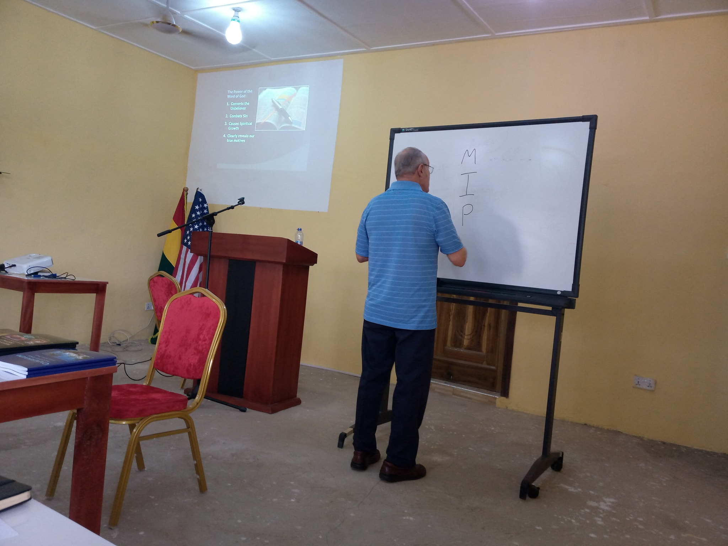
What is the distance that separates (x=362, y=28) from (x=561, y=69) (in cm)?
156

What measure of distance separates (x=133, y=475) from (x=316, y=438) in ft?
3.25

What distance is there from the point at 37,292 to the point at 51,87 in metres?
1.89

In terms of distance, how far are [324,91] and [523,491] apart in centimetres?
383

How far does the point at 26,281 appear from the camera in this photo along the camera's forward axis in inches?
140

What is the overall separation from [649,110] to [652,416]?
2.06m

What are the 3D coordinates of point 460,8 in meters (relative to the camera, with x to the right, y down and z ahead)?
(0.68, -1.85, 3.61)

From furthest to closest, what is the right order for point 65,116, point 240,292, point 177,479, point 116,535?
point 65,116, point 240,292, point 177,479, point 116,535

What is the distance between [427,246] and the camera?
240 cm

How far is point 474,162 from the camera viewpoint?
2850 millimetres

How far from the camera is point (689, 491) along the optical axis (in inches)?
103

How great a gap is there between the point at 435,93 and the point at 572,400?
104 inches

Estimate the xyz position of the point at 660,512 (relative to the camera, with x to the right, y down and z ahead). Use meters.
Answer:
(1.36, 1.09, 2.36)

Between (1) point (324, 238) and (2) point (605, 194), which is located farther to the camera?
(1) point (324, 238)

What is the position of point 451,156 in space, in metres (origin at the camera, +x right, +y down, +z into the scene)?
(0.50, -0.66, 2.93)

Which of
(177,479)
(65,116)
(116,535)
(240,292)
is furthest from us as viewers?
(65,116)

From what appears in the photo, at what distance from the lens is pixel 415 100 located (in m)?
4.39

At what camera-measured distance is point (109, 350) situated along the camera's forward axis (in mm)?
4672

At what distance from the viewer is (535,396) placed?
385 centimetres

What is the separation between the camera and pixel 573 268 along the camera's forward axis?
2.55 metres

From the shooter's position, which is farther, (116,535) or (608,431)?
(608,431)

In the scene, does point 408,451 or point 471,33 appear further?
point 471,33

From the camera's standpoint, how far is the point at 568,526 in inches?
84.7
